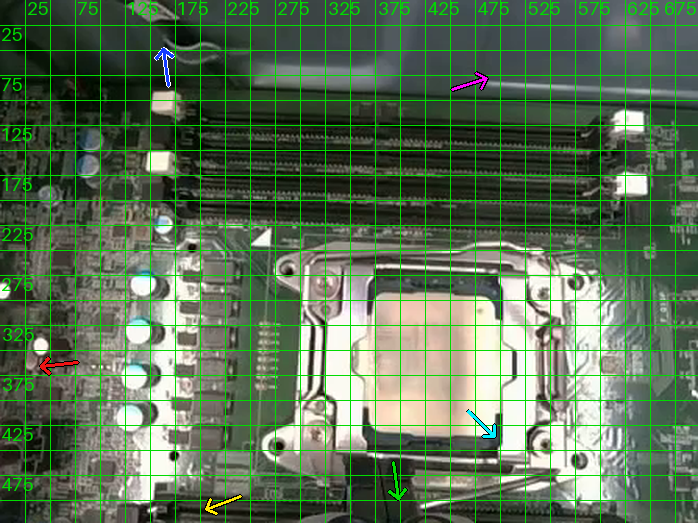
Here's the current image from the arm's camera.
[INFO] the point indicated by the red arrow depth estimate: 0.195 meters
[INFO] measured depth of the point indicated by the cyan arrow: 0.191 meters
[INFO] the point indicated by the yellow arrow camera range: 0.187 meters
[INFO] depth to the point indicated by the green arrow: 0.134 meters
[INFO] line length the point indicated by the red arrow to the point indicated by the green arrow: 0.126 meters
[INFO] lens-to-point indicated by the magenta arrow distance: 0.205 meters
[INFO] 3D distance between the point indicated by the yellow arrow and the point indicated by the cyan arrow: 0.090 meters
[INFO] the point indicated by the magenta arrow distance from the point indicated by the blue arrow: 0.105 meters
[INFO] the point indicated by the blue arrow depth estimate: 0.193 meters
